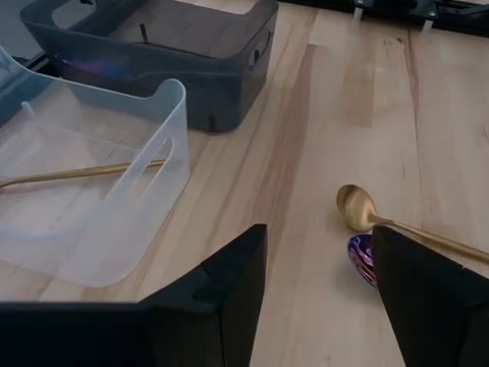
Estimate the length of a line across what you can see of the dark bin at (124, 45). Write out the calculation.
True span: about 19.6 cm
Edge pixels: (56, 66), (267, 66)
Span in pixels = 267 - 56 = 211 px
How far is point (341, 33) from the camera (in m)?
0.47
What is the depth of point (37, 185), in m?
0.26
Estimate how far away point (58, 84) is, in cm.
30.8
